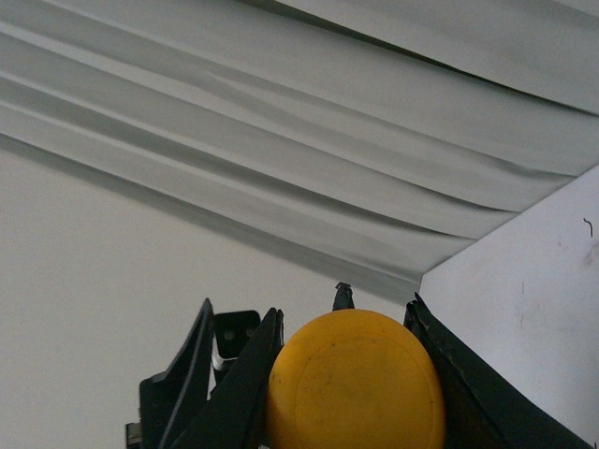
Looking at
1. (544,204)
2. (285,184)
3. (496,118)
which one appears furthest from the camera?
(285,184)

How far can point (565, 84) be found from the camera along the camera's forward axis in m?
0.368

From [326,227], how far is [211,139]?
1.095ft

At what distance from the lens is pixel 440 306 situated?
780mm

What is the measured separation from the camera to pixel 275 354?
0.286 ft

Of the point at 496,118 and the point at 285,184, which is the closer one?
the point at 496,118

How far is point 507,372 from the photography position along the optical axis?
1.696 feet

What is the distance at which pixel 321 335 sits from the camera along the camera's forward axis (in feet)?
0.241

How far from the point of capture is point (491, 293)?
0.616 metres

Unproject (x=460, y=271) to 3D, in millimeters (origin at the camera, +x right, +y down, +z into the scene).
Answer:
(322, 86, 744)

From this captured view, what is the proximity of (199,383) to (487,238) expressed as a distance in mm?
625

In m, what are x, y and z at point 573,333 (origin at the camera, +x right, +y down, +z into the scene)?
(0.318, 0.122, 0.429)

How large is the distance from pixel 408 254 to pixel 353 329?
81.6 cm

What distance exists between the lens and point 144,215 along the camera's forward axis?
37.50 inches

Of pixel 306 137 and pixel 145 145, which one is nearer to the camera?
pixel 306 137

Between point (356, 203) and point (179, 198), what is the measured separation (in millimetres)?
473

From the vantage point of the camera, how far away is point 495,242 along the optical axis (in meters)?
0.656

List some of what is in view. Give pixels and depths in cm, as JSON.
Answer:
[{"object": "round yellow cap", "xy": [356, 385], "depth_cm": 7.0}]
